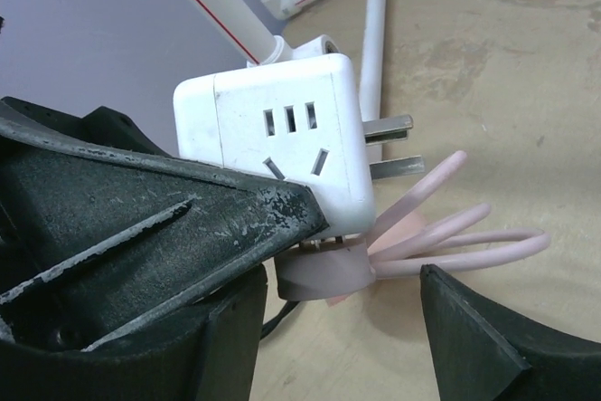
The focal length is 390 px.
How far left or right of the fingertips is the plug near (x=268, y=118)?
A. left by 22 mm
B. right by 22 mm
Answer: A. left by 22 mm
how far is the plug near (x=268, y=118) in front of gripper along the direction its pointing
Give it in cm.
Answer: 1.8 cm.
